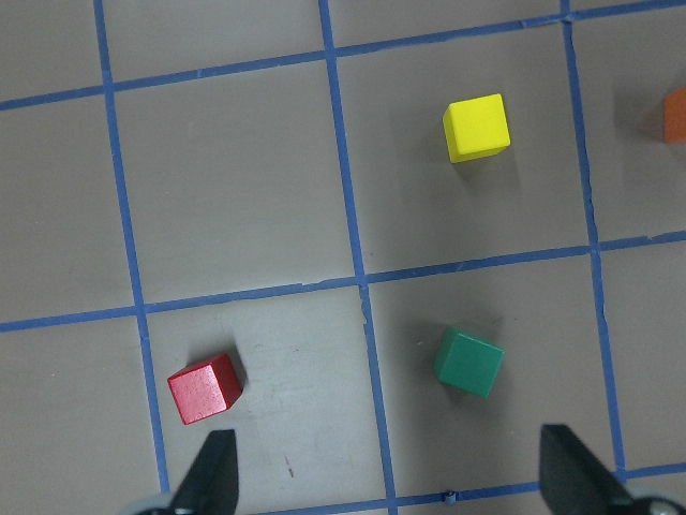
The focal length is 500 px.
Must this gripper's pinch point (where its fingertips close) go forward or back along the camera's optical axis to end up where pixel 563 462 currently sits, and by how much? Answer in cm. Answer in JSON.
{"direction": "back", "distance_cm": 3.1}

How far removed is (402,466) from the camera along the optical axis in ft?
1.711

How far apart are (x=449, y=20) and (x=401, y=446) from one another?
1.457 ft

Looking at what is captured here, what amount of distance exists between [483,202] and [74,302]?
0.447 meters

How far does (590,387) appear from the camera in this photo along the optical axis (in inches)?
20.15

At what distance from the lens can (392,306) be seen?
1.701ft

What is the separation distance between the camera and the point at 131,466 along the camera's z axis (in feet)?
1.756

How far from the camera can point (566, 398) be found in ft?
1.683

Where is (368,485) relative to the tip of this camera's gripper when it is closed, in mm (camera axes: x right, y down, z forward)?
(11, 181, 364)

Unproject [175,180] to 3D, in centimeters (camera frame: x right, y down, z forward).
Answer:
(-18.0, -8.3, 52.6)

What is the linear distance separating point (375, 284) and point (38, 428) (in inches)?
15.69

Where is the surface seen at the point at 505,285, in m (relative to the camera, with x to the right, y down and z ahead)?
(0.165, 0.027, 0.513)

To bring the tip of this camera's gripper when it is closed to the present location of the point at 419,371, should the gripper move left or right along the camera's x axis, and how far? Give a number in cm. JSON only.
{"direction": "right", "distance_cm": 6.5}

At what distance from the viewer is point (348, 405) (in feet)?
1.716

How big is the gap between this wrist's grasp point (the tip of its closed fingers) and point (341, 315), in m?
0.362

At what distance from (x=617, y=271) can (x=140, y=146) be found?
1.684 feet

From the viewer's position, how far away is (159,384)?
20.94 inches

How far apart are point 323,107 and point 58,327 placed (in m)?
0.368

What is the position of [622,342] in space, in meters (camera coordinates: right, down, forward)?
(0.284, 0.086, 0.510)

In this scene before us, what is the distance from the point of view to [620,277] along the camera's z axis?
50.9 cm

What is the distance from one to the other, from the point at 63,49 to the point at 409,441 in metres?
0.554

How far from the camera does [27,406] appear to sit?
1.766ft
